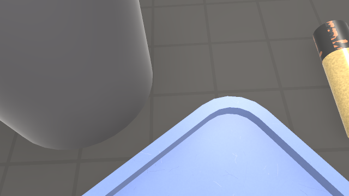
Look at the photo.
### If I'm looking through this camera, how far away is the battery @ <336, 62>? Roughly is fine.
roughly 14 cm

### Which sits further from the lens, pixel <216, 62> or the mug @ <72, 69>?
pixel <216, 62>

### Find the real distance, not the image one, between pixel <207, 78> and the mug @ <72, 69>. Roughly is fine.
roughly 9 cm

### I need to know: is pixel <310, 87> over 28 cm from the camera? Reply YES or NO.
NO

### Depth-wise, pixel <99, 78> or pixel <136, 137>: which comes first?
pixel <99, 78>

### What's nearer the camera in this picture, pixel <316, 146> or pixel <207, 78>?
pixel <316, 146>

